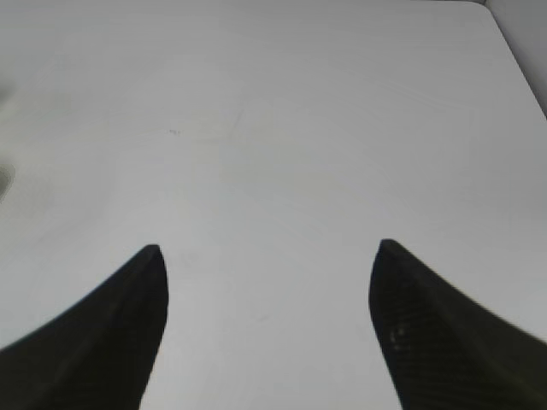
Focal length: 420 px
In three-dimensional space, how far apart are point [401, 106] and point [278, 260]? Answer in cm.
Roughly 23.0 cm.
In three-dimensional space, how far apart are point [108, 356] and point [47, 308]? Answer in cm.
Roughly 30.1 cm.
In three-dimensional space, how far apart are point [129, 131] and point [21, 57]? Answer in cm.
Roughly 21.2 cm.
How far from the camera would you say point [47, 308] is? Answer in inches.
13.1 in.
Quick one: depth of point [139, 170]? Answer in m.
Maybe 0.416 m.
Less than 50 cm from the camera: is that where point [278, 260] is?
yes
